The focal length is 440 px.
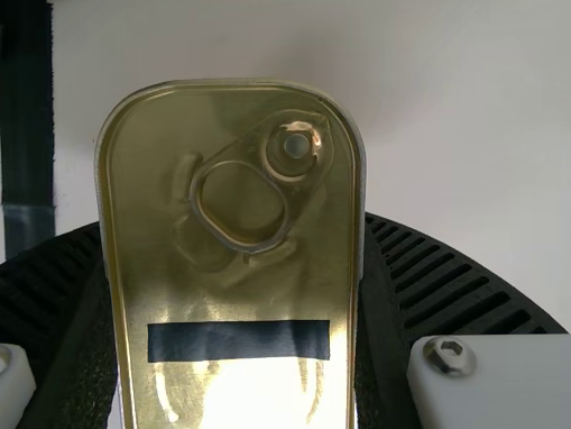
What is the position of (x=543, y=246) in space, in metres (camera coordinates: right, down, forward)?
(0.111, 0.014, 0.191)

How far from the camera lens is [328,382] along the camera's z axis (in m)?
0.096

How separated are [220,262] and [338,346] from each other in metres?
0.031

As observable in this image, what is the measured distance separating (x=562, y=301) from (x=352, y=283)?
0.155m

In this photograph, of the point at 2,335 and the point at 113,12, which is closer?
the point at 2,335

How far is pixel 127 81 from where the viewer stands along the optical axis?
15.7cm

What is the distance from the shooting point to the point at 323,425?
0.320ft

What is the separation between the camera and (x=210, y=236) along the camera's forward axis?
0.089 m

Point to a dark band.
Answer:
(237, 341)

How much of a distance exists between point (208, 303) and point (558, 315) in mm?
178

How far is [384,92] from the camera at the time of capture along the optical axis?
16.9 cm

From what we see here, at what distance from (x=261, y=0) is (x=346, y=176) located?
10.0 cm

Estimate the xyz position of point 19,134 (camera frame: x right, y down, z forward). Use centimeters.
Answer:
(-9.7, -2.9, 15.7)

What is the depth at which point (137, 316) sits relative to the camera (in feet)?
0.299

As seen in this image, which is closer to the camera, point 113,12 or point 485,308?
point 485,308

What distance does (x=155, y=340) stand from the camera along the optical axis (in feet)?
0.303

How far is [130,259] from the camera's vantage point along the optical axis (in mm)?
89

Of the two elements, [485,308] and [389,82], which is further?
[389,82]
